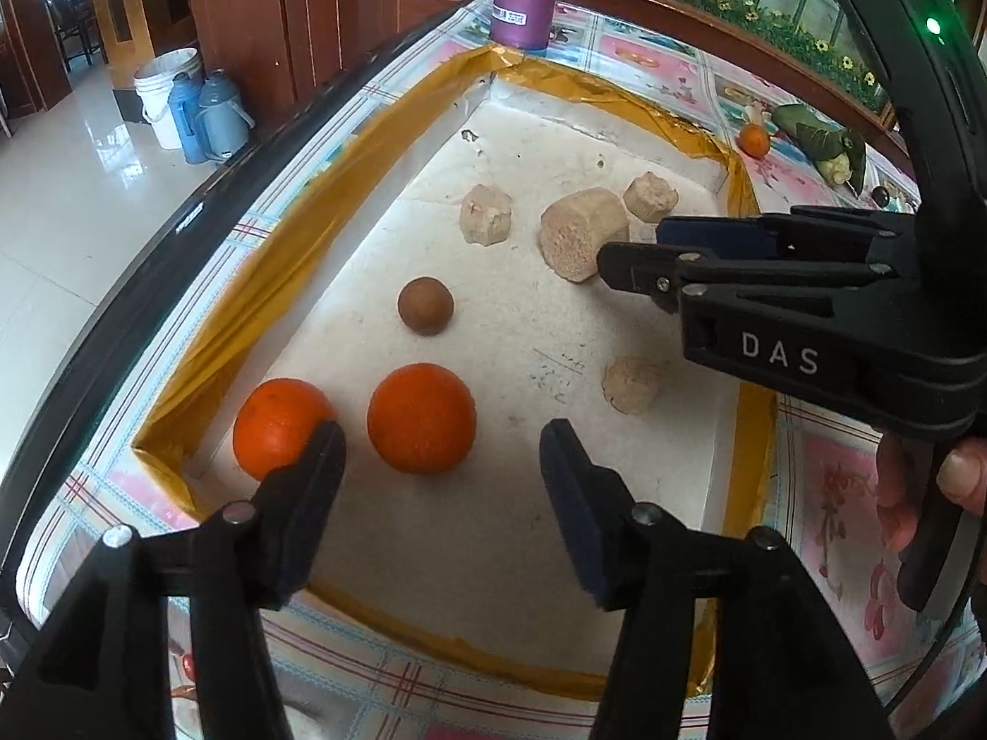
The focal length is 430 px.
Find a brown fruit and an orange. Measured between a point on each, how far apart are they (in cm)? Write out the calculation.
Brown fruit: pixel (425, 305), depth ≈ 15.7 cm
Orange: pixel (421, 410), depth ≈ 12.3 cm
Gap across the image ≈ 3.1 cm
Depth gap = 15.7 − 12.3 = 3.4 cm
Distance = √(gap across the image² + depth gap²) = √(3.1² + 3.4²) = 4.6 cm
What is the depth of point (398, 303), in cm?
16.2
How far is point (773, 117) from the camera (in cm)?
34.9
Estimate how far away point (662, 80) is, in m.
0.365
